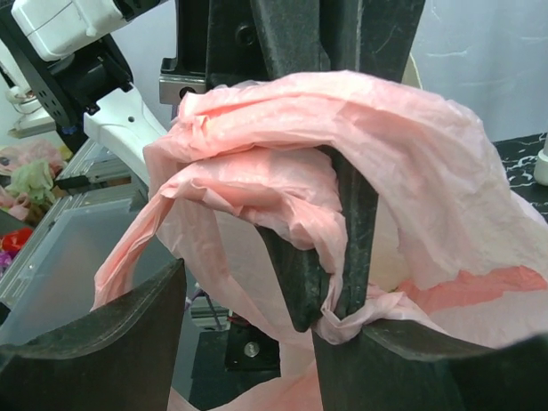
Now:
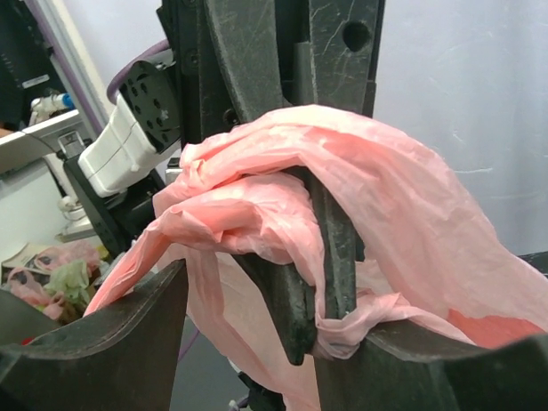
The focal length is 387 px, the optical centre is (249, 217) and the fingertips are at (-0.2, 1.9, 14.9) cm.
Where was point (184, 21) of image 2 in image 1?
out of view
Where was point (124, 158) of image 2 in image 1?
[77, 18]
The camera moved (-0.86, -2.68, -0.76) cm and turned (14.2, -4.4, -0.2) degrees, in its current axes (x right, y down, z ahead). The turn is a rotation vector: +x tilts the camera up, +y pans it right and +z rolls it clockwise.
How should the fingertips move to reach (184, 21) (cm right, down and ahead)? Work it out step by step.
Same point in image 1: out of view, so can't triangulate
Depth ≈ 13.3 cm
Right of the camera = (x - centre x) · depth / focal length = (184 - 249) · 13.3 / 387 = -2.2 cm
Down from the camera = (y - centre y) · depth / focal length = (21 - 217) · 13.3 / 387 = -6.7 cm
From the fingertips = (right, down, depth) - fingertips = (-2.2, -6.7, 13.3) - (-0.2, 1.9, 14.9) = (-2.0, -8.6, -1.6) cm
Would closing now pinch that exact spot? no
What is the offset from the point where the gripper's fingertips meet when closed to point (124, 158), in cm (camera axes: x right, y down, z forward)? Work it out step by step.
Same point in image 1: (77, 18)
Lens distortion: too large to triangulate
Depth ≈ 35.3 cm
Right of the camera = (x - centre x) · depth / focal length = (124 - 249) · 35.3 / 387 = -11.4 cm
Down from the camera = (y - centre y) · depth / focal length = (158 - 217) · 35.3 / 387 = -5.4 cm
From the fingertips = (right, down, depth) - fingertips = (-11.4, -5.4, 35.3) - (-0.2, 1.9, 14.9) = (-11.2, -7.3, 20.4) cm
Would closing now pinch that exact spot? no
